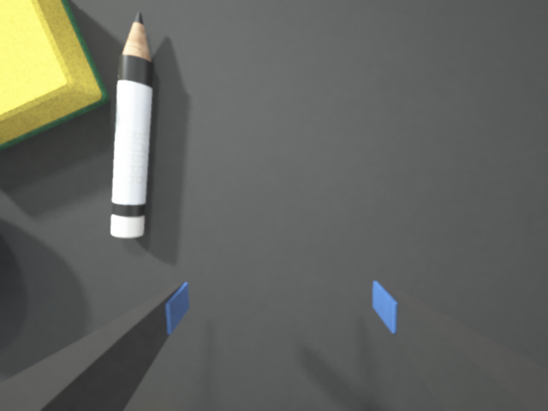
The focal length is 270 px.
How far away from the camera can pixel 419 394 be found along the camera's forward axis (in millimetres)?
184

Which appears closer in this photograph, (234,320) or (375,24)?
(375,24)

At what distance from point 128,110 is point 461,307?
9.24 inches

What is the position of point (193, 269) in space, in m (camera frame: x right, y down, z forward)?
(-0.054, 0.042, 0.181)

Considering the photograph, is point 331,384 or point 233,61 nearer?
point 233,61

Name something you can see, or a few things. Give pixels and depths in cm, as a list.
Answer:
- marker (132,134): 15.5 cm

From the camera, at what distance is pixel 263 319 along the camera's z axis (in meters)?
0.18

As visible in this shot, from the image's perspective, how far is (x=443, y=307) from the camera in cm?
17.6

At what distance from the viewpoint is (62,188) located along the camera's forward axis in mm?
179

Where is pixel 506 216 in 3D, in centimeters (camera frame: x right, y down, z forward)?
(14.2, 0.7, 16.7)

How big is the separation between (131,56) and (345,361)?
0.745ft

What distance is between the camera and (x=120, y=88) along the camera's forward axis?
0.501 ft

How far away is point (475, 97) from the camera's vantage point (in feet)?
0.52

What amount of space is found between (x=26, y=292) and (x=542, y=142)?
34.4 centimetres

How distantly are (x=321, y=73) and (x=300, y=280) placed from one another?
0.423 feet

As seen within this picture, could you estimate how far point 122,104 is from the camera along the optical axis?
0.502 ft

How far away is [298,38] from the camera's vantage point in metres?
0.16
